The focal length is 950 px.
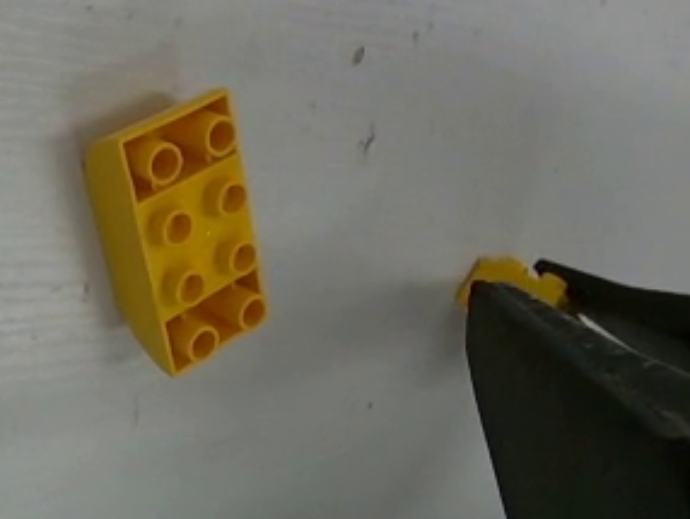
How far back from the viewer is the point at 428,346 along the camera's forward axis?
0.335m

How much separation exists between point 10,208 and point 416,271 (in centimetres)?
15.2

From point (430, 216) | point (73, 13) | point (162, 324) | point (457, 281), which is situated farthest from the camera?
point (457, 281)

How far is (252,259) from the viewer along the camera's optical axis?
8.95 inches

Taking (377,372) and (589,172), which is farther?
(589,172)

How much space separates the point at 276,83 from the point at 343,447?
130mm

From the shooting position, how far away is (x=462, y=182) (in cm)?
32.0

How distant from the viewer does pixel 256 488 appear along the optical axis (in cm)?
29.0

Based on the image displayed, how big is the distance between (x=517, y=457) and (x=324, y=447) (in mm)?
182

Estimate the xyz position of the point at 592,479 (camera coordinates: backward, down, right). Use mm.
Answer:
(-108, 24, 26)

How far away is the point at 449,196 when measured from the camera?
0.317 m

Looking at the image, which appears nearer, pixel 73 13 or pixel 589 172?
pixel 73 13

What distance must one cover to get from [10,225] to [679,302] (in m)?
0.199

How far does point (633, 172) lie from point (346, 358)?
0.172 m

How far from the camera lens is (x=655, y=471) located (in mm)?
93

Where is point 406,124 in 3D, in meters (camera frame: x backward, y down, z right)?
(-0.290, -0.041, 0.018)

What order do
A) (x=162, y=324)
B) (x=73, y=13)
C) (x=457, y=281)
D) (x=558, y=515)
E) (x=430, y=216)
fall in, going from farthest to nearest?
(x=457, y=281) > (x=430, y=216) > (x=162, y=324) > (x=73, y=13) > (x=558, y=515)

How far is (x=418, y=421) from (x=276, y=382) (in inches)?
3.14

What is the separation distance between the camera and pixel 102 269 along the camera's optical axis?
8.74 inches

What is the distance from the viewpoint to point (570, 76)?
35.0 centimetres

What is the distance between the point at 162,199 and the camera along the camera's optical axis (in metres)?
0.206

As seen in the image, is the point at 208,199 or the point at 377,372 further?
the point at 377,372

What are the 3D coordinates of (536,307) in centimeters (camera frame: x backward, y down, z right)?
(-13.1, 0.6, 2.5)
